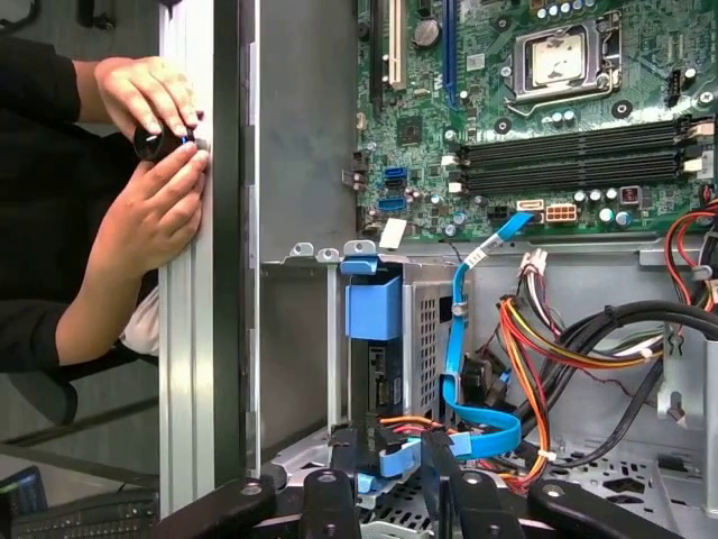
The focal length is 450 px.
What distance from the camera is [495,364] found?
13.38 inches

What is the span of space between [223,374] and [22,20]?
271.2 cm

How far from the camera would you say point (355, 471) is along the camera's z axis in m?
0.124

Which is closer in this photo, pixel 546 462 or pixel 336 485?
pixel 336 485

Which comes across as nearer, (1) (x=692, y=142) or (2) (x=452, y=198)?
(1) (x=692, y=142)

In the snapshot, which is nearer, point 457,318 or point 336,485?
point 336,485

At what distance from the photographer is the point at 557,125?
0.308m

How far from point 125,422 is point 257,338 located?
5.122ft

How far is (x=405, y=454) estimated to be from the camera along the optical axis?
159 millimetres

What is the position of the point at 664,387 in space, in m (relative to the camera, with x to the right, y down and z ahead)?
(0.172, 0.063, 0.246)

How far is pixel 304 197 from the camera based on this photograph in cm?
32.5

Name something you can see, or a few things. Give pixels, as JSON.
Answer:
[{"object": "flat blue ribbon cable", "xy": [454, 338]}]

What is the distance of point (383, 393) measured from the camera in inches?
8.77

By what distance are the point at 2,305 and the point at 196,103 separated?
0.420m

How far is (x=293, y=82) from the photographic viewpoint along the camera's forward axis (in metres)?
0.314

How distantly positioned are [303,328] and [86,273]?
0.352 m

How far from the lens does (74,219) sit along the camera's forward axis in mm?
687

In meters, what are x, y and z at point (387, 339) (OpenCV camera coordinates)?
(0.014, 0.032, 0.218)
